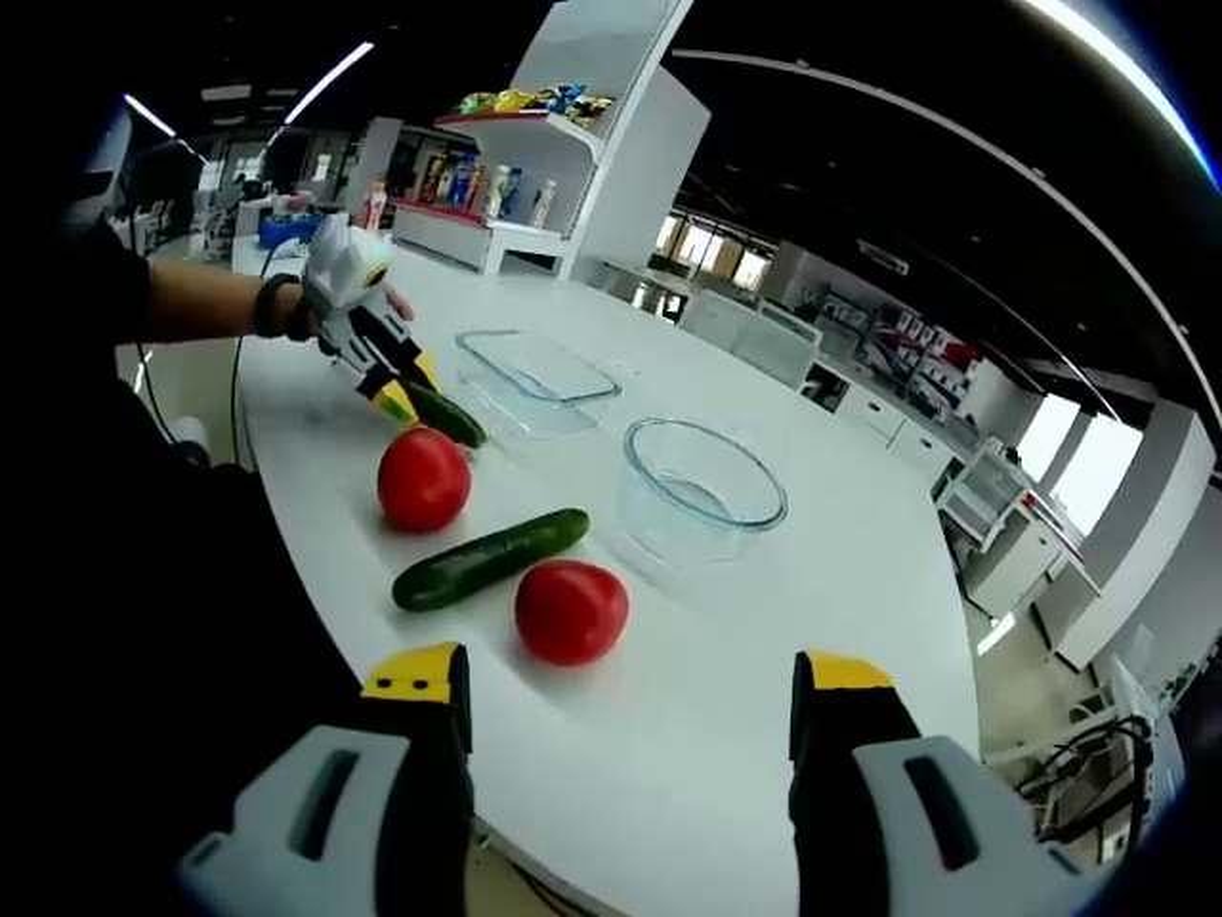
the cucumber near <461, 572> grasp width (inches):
1.2
